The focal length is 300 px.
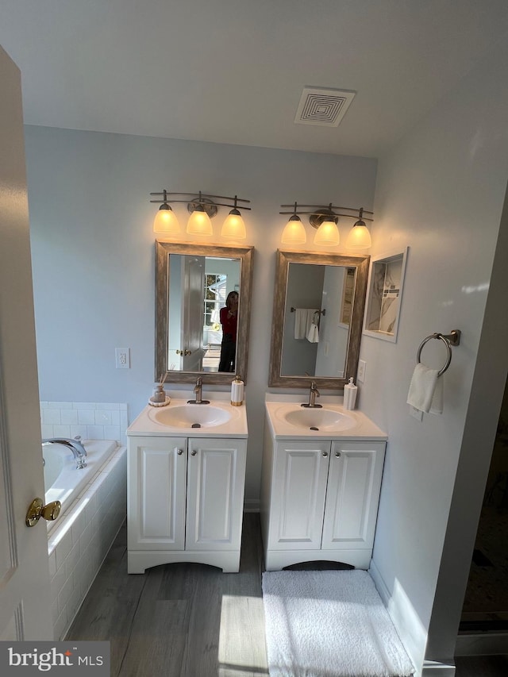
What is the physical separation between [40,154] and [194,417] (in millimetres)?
1769

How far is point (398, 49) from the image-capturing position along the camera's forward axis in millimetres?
1081

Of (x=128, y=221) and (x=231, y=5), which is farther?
(x=128, y=221)

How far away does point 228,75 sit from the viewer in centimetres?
125

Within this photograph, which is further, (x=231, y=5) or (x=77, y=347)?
(x=77, y=347)

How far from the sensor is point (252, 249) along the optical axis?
1.86 metres

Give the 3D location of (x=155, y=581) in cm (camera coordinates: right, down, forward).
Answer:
(-52, 129, 160)

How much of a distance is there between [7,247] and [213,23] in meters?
1.04

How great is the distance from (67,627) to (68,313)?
61.4 inches

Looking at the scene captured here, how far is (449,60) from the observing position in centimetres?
111

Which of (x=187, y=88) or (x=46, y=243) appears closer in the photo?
(x=187, y=88)

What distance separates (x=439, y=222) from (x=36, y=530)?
1.73 meters

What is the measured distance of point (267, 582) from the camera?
161 cm

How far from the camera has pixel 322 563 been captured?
1.78 m

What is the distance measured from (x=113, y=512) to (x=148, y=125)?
2.24 meters

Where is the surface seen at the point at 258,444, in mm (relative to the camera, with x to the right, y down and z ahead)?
(30, 730, 2080)

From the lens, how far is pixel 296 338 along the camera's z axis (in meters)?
1.96

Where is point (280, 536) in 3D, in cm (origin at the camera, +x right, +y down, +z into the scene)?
(15, 109, 165)

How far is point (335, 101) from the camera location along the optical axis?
136 centimetres

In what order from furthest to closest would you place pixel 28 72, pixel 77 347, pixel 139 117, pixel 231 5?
pixel 77 347 > pixel 139 117 > pixel 28 72 > pixel 231 5

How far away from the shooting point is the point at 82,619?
1.39m

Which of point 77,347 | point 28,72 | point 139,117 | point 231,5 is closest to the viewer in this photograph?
point 231,5

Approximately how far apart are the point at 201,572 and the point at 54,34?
2.52 meters
